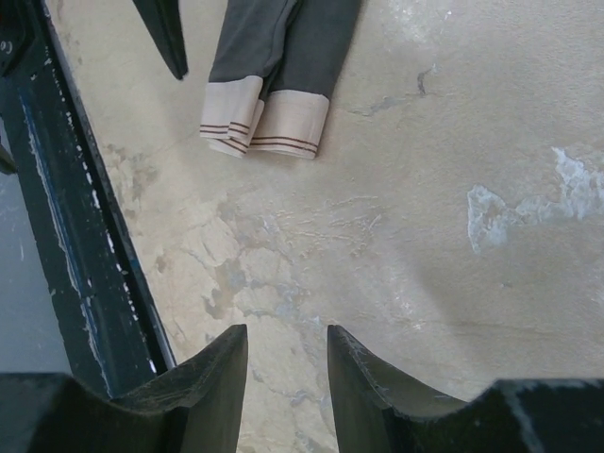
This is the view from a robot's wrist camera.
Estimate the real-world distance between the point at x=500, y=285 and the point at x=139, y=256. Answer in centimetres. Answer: 27.4
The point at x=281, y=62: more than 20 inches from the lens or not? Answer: no
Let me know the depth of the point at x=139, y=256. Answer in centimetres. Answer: 34.1
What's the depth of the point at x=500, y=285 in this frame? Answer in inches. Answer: 7.8
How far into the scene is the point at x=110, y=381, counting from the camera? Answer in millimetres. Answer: 350
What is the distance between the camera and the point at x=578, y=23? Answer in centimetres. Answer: 18.1
